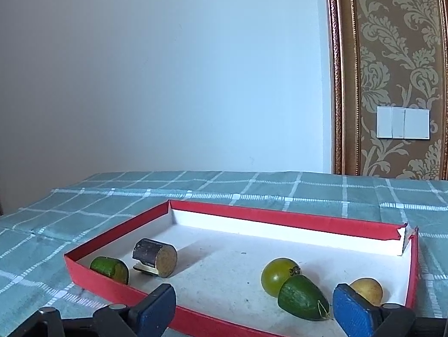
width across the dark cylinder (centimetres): 3.2
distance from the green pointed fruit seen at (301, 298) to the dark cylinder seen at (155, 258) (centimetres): 14.0
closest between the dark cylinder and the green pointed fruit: green pointed fruit
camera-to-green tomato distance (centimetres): 25.7
